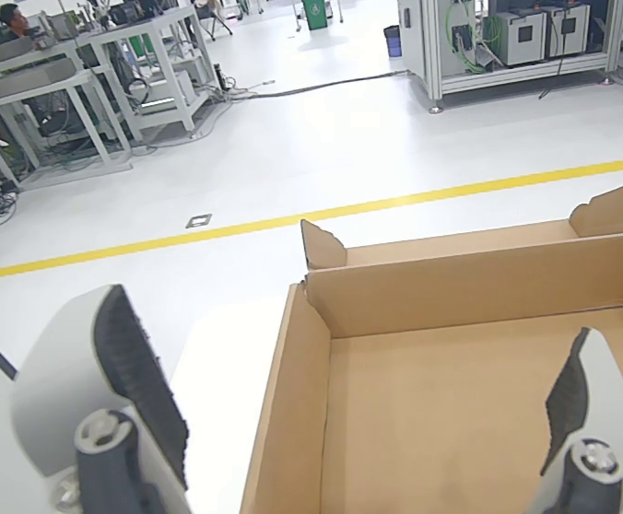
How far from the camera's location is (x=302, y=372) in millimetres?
319

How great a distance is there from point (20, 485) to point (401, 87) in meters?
3.505

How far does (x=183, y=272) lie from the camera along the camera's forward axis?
6.681 feet

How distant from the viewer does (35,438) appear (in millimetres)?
84

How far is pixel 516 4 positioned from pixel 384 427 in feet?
11.320

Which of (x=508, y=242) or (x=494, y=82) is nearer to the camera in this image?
(x=508, y=242)

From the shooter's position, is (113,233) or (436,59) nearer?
(113,233)

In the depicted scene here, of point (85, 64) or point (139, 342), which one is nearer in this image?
point (139, 342)

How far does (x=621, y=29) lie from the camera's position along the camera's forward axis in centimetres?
265.6

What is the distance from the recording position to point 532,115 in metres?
2.563

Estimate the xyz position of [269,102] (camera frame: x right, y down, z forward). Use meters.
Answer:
(-0.341, -1.272, 3.842)

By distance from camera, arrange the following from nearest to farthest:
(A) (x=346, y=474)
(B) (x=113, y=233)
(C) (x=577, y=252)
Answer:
(A) (x=346, y=474) < (C) (x=577, y=252) < (B) (x=113, y=233)

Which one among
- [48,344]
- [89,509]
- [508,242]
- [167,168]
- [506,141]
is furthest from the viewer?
[167,168]

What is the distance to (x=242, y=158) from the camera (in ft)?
9.879

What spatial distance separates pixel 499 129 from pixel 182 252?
6.087ft

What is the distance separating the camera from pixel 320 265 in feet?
1.356

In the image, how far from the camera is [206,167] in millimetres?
3023

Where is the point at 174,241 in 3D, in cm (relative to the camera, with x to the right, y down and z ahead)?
(-68.3, -7.2, 228.6)

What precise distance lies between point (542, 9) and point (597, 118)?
33.36 inches

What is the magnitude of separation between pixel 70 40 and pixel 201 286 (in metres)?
2.644

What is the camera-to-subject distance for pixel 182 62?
3680 mm

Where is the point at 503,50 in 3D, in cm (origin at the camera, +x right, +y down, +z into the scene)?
(122.0, -131.7, 282.2)

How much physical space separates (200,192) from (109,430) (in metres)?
2.735
